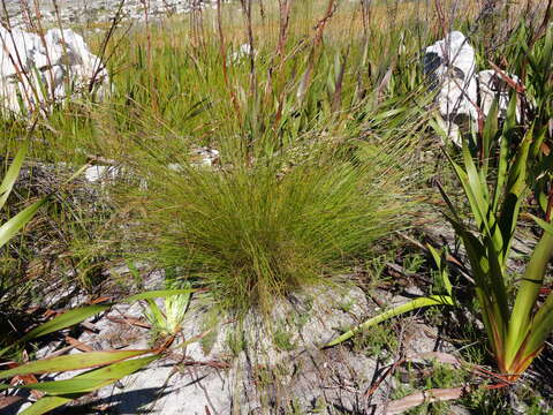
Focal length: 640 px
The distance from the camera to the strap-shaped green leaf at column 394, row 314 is 1.28 m.
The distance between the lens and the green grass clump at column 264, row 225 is 1.35 m.
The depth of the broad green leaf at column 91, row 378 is 1.08 m.
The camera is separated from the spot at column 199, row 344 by 1.32 m.
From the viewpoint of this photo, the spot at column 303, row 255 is 1.38 m away.
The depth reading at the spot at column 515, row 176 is 1.28 m.
